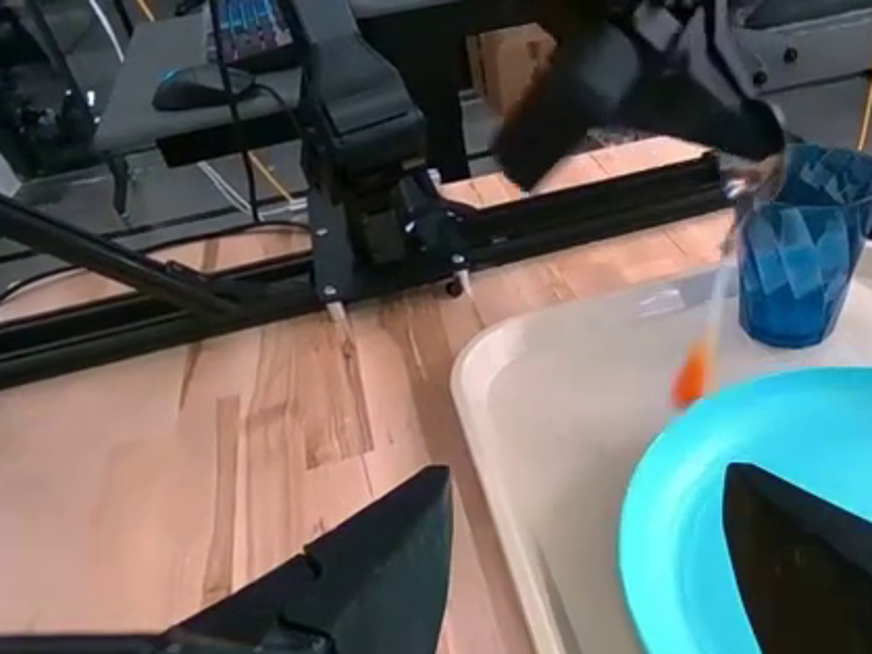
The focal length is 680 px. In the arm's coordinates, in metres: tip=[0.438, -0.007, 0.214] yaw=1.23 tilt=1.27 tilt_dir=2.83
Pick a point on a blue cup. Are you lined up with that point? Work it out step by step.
Blue cup: pixel (810, 246)
Spot straight below the gripper: below the image
Error right in the image ≈ 0.136 m
Error up in the image ≈ 0.274 m
Image right, in the arm's axes = (cos(yaw), sin(yaw)) = (cos(1.23), sin(1.23)) = (0.334, 0.942)
Image up, in the arm's axes = (-sin(yaw), cos(yaw)) = (-0.942, 0.334)
Move = error right * image right + error up * image up = 0.136 * (0.334, 0.942) + 0.274 * (-0.942, 0.334) = (-0.213, 0.220) m
Goal = tip + move = (0.438, -0.007) + (-0.213, 0.220) = (0.225, 0.213) m
Distance to move = sqrt((-0.213)^2 + 0.220^2) = 0.306 m
Lined up (within 0.02 m)? 0.306 >= 0.02, so no
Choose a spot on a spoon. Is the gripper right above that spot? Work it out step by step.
Spoon: pixel (706, 332)
Spot straight below the gripper: below the image
Error right in the image ≈ 0.091 m
Error up in the image ≈ 0.324 m
Image right, in the arm's axes = (cos(yaw), sin(yaw)) = (cos(1.23), sin(1.23)) = (0.334, 0.942)
Image up, in the arm's axes = (-sin(yaw), cos(yaw)) = (-0.942, 0.334)
Move = error right * image right + error up * image up = 0.091 * (0.334, 0.942) + 0.324 * (-0.942, 0.334) = (-0.275, 0.194) m
Goal = tip + move = (0.438, -0.007) + (-0.275, 0.194) = (0.163, 0.187) m
Distance to move = sqrt((-0.275)^2 + 0.194^2) = 0.337 m
Lined up (within 0.02 m)? 0.337 >= 0.02, so no
